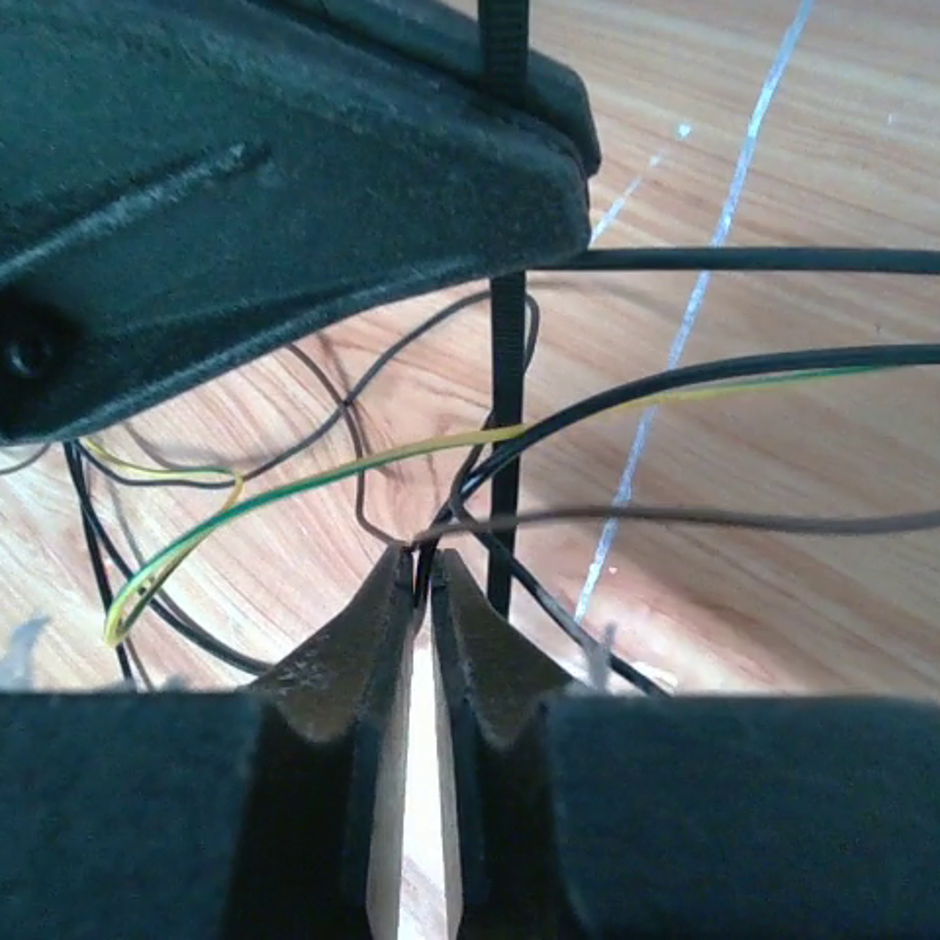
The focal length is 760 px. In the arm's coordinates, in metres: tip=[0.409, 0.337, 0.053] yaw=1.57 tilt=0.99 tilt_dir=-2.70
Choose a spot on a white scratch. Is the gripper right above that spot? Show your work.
White scratch: at (778, 73)
Spot straight below the gripper: (477, 548)
Offset right in the picture ≈ 0.065 m
Offset up in the picture ≈ 0.093 m
Picture right, in the arm's axes = (cos(yaw), sin(yaw)) = (cos(1.57), sin(1.57)) = (0.001, 1.000)
Picture up, in the arm's axes = (-sin(yaw), cos(yaw)) = (-1.000, 0.001)
Move = offset right · picture right + offset up · picture up = 0.065 · (0.001, 1.000) + 0.093 · (-1.000, 0.001) = (-0.093, 0.065) m
Goal = tip + move = (0.409, 0.337) + (-0.093, 0.065) = (0.316, 0.402) m
Distance to move = √((-0.093)² + 0.065²) = 0.113 m
Lined up (within 0.02 m)? 0.113 ≥ 0.02, so no
